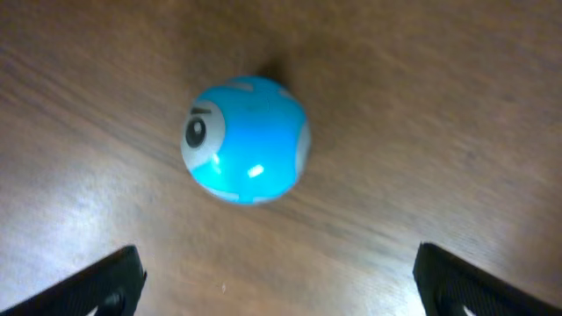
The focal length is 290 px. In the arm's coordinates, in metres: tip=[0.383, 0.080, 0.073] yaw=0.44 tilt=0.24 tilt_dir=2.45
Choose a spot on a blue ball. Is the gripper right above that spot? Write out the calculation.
Blue ball: pixel (247, 131)
Going straight down, the gripper lands at: (295, 181)
Error right in the picture ≈ -0.016 m
Error up in the picture ≈ 0.039 m
Picture right, in the arm's axes = (cos(yaw), sin(yaw)) = (cos(0.44), sin(0.44)) = (0.905, 0.426)
Picture up, in the arm's axes = (-sin(yaw), cos(yaw)) = (-0.426, 0.905)
Move = error right × picture right + error up × picture up = -0.016 × (0.905, 0.426) + 0.039 × (-0.426, 0.905) = (-0.031, 0.028) m
New position = tip + move = (0.383, 0.080) + (-0.031, 0.028) = (0.352, 0.108) m
Length of the move = √((-0.031)² + 0.028²) = 0.042 m
Lined up (within 0.02 m)? 0.042 ≥ 0.02, so no
